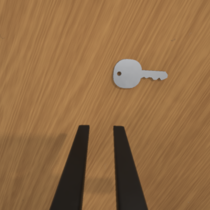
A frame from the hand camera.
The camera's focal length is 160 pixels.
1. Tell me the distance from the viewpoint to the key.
144 mm
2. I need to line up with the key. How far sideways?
28 mm to the right
